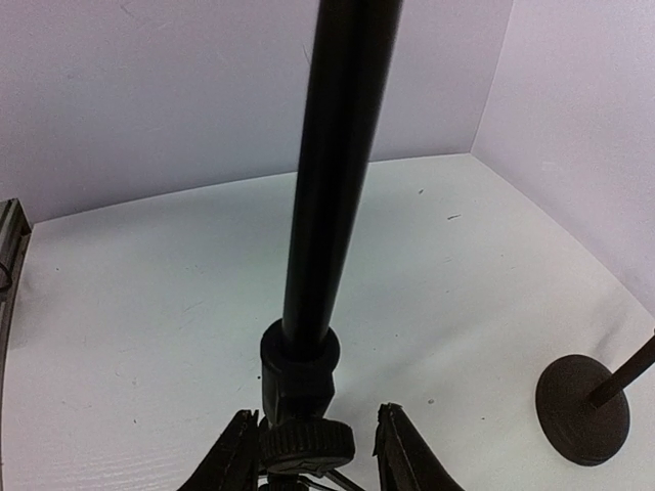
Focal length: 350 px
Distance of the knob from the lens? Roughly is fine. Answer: 0.07 m
